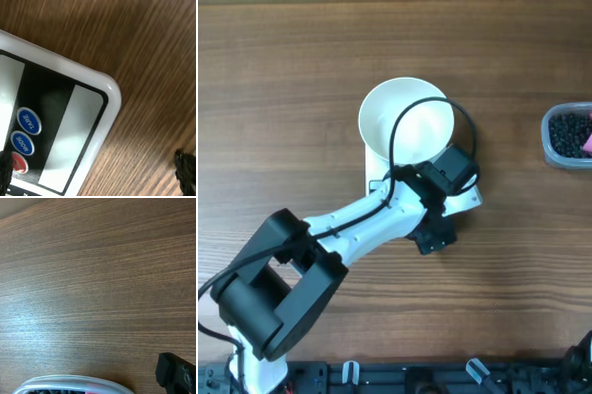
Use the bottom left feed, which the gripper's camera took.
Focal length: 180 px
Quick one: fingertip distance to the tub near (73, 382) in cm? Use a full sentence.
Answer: The distance from the fingertips to the tub near (73, 382) is 9.9 cm.
